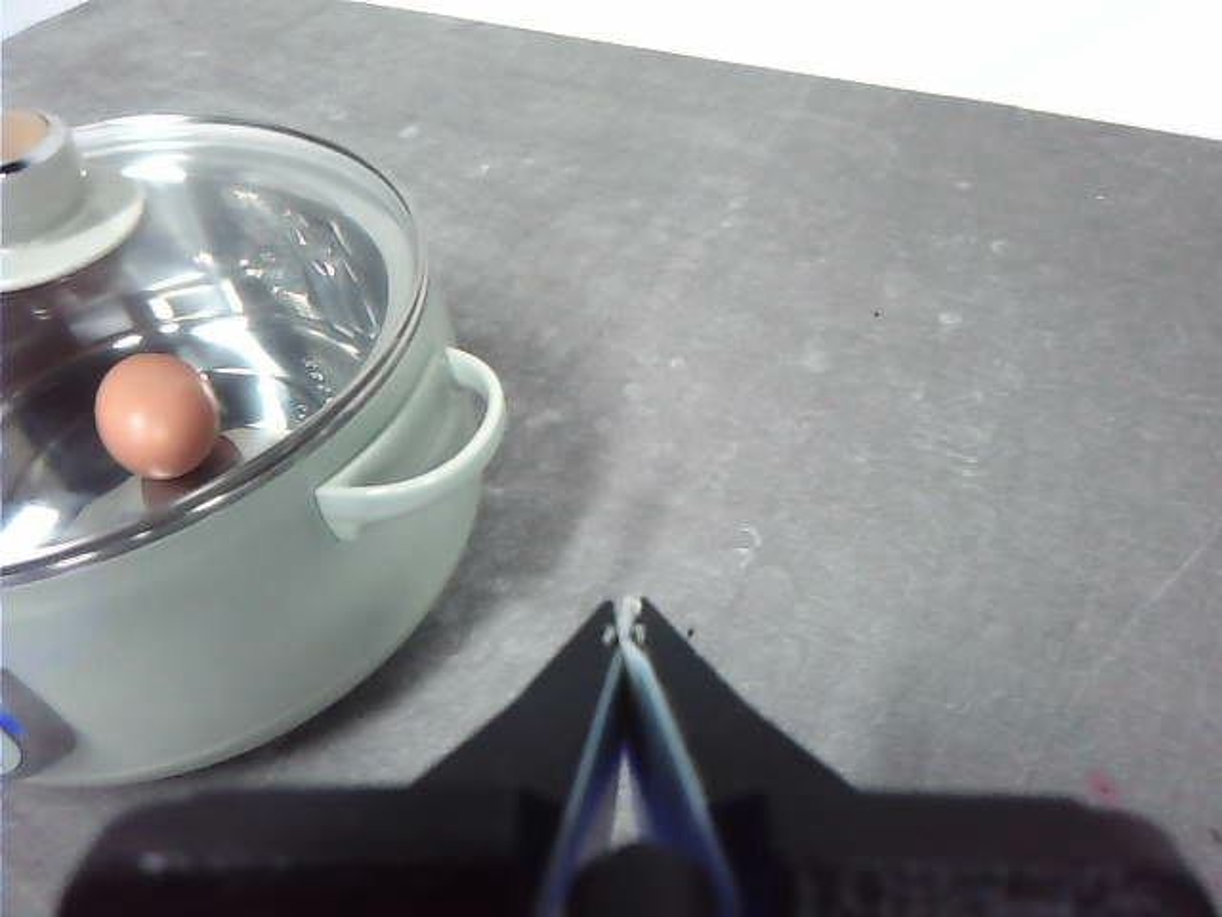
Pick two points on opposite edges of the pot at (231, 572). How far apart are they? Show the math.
Actual size ≈ 24.0 cm
Opposite edges: (253, 123), (253, 747)
Size in pixels = 747 - 123 = 624 px
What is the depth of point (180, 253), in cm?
36.8
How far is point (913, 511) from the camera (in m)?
0.39
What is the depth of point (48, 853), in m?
0.30
